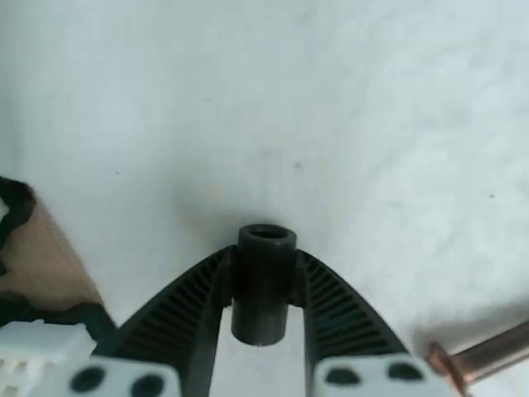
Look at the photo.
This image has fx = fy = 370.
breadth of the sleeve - 0.019 m
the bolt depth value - 0.122 m
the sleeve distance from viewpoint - 0.116 m
